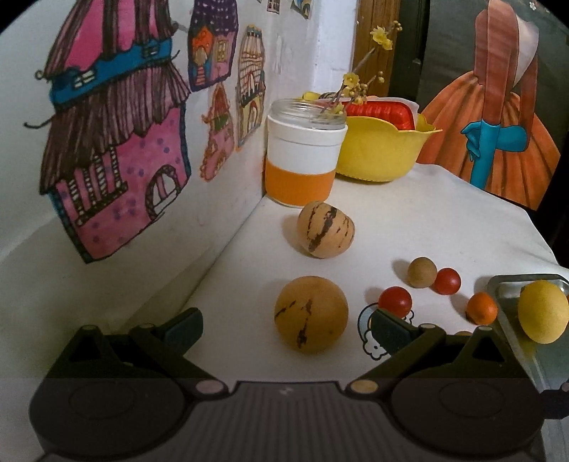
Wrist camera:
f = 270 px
**How much is the distance from the point at (228, 132) to the point at (385, 223)?
1. 200 mm
2. 121 mm**
1. 200 mm

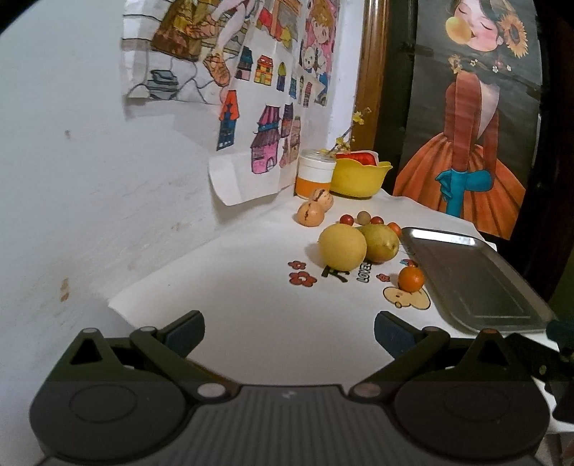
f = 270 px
**How much is the distance from the point at (246, 151) to the point at (339, 296)?
1. 113 mm
2. 52 mm
3. 242 mm
4. 24 mm**
3. 242 mm

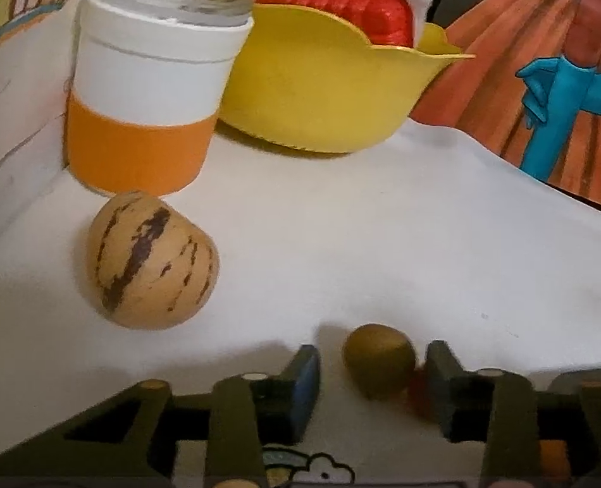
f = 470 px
**How much is the distance from the point at (188, 324) to the point at (543, 335)?
1. 410 mm
2. 188 mm**
2. 188 mm

